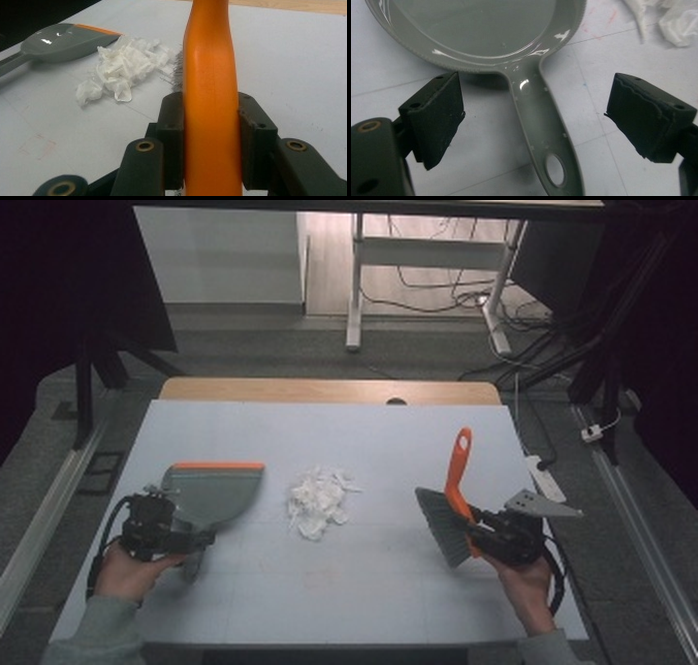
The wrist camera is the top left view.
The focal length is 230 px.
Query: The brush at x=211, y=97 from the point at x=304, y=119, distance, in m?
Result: 0.169 m
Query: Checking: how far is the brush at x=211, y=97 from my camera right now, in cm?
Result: 8.7 cm
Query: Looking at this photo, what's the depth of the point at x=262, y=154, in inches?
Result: 2.9 in
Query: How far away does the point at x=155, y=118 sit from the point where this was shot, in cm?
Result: 26.1 cm
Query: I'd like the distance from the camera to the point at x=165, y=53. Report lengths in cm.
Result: 34.8 cm
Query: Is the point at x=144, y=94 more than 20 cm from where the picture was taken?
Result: yes
